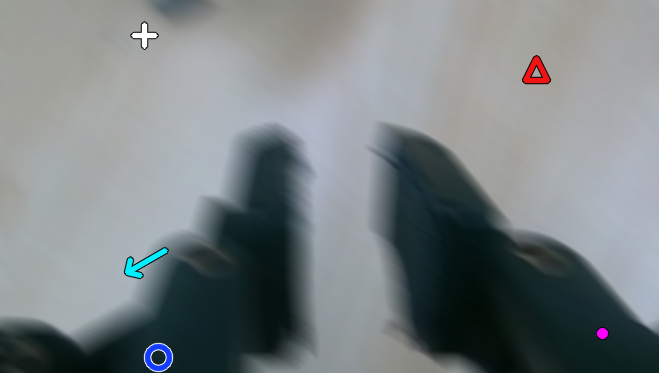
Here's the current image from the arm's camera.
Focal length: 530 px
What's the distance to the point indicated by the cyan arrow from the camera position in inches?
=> 7.3
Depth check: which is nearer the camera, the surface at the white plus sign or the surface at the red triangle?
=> surface at the red triangle
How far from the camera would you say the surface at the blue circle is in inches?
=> 2.3
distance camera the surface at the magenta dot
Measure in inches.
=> 2.4
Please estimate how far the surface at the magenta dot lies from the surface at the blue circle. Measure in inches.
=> 2.0
